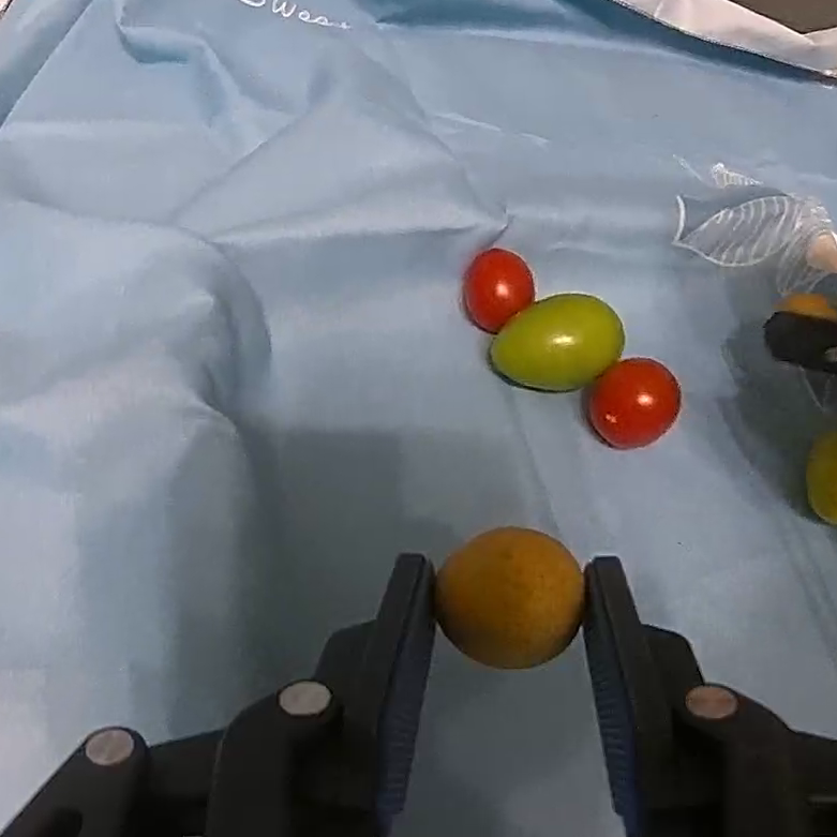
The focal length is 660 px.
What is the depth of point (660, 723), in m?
0.07
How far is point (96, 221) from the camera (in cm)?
17.9
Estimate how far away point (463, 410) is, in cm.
21.5
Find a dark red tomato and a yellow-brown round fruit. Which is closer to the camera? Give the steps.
Dark red tomato: pixel (636, 400), depth ~ 20.9 cm
Yellow-brown round fruit: pixel (511, 593), depth ~ 10.5 cm
Depths: 10.5 < 20.9
Closer: yellow-brown round fruit
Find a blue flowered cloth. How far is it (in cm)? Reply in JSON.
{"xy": [71, 385], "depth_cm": 14.6}
